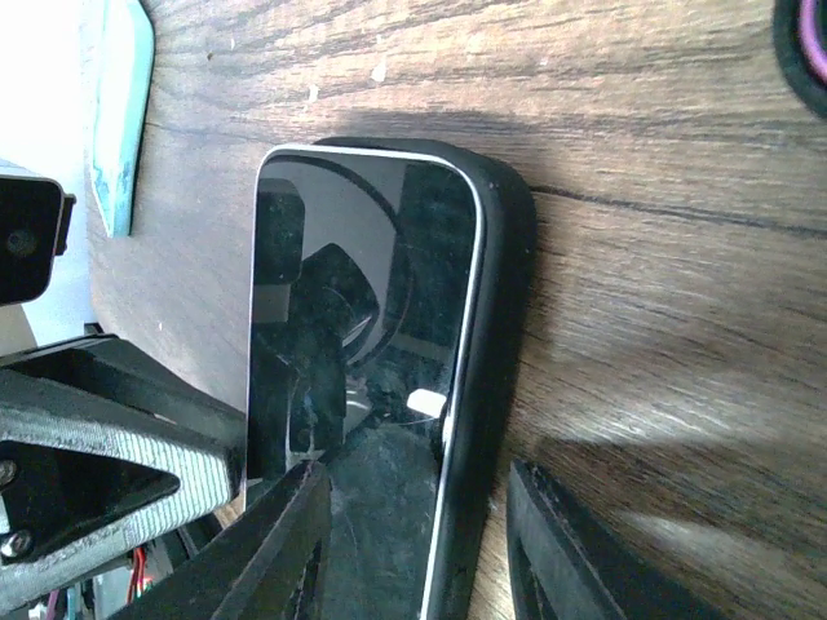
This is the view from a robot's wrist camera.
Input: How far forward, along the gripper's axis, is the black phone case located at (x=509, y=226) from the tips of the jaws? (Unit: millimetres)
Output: 10 mm
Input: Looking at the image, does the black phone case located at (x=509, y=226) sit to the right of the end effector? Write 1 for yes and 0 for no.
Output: 1
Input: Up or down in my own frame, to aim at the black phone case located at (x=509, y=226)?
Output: up
